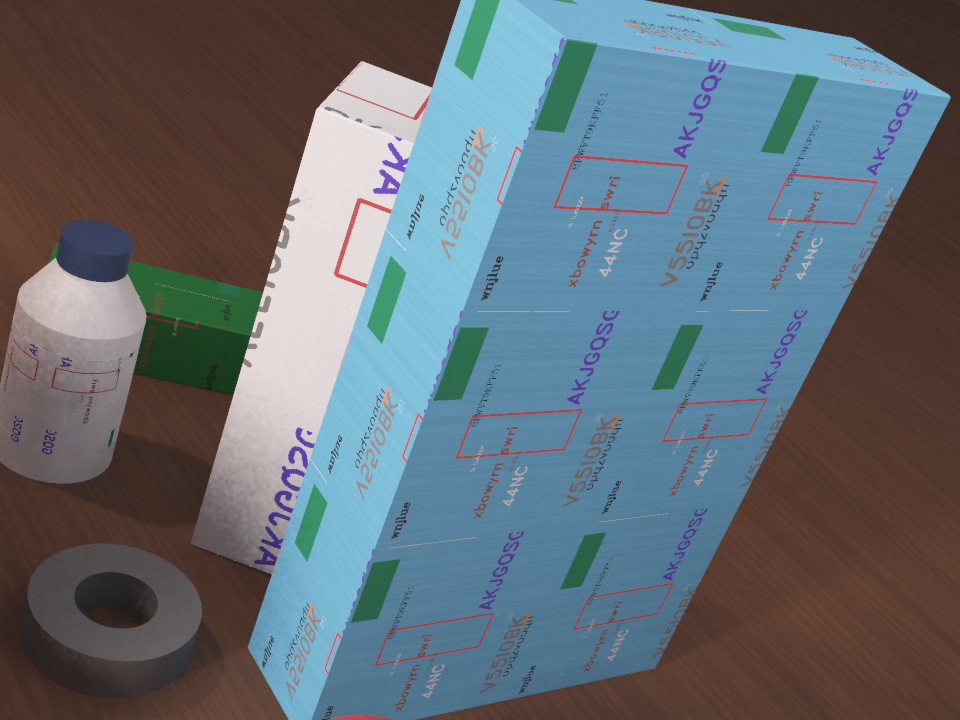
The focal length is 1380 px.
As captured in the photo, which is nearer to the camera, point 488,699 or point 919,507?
point 488,699

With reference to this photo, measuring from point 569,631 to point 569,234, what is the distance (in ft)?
0.680

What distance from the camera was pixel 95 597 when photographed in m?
0.551

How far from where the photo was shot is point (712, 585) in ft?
2.344

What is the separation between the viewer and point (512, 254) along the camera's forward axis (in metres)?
0.436

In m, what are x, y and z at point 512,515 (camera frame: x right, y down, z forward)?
(0.012, 0.058, 0.514)

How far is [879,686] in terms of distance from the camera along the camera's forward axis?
2.253ft

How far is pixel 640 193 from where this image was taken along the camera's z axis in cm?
45.0

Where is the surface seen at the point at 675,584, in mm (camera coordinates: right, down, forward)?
(85, 98, 605)

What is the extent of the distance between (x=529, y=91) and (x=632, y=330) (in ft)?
0.368

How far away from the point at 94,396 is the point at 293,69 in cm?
63.8

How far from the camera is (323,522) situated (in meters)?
0.512

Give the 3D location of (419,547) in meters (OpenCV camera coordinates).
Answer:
(-0.022, 0.067, 0.496)

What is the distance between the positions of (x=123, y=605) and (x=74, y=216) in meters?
0.343

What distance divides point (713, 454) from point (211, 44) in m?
0.746

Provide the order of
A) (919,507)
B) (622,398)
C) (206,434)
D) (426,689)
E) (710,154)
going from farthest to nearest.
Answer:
(919,507) → (206,434) → (426,689) → (622,398) → (710,154)

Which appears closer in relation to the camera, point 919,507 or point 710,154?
point 710,154

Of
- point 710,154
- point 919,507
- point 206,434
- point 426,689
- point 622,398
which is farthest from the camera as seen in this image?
point 919,507

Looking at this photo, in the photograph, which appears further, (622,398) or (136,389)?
(136,389)

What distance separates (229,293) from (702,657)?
1.000 feet

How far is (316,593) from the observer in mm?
517

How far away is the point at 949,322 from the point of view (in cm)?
117.5

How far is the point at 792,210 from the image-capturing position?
49.6 cm
